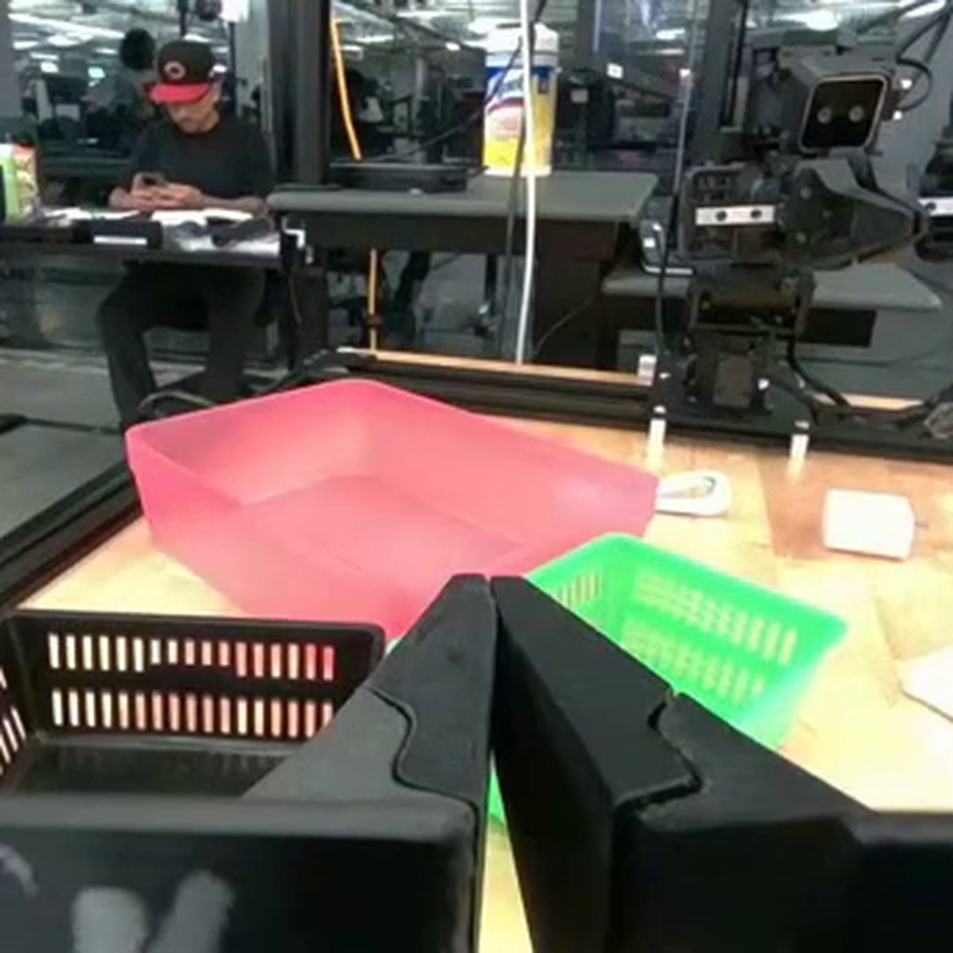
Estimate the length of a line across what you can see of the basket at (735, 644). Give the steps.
Actual size ≈ 11.2 cm
Edge pixels: (581, 549), (806, 685)
Size in the image = √((806 − 581)² + (685 − 549)²) = 263 px
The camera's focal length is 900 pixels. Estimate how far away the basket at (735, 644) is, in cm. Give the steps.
Distance = focal length × actual size / size in the image = 900 × 11.2 / 263 = 38.3 cm
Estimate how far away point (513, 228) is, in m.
1.033
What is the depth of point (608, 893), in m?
0.063
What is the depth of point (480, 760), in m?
0.063
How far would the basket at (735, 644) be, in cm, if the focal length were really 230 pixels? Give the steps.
Distance = focal length × actual size / size in the image = 230 × 11.2 / 263 = 9.8 cm
